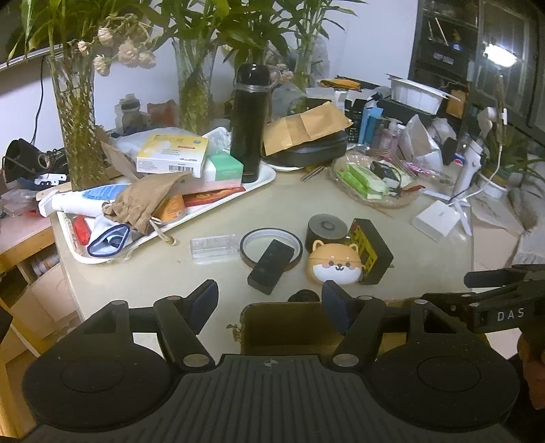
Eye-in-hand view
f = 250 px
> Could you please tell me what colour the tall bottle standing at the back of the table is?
Black
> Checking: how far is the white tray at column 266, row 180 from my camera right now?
50.5 cm or so.
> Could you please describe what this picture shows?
A dark gripper reaches over a pale table holding a few small objects, including an animal-faced case and a coiled cable, with a loaded tray and tall glass vases of plants behind them.
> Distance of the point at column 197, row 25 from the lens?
About 36.5 cm.
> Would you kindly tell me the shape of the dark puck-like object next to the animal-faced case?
Round, like a short cylinder
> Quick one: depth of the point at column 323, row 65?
Roughly 131.5 cm from the viewpoint.
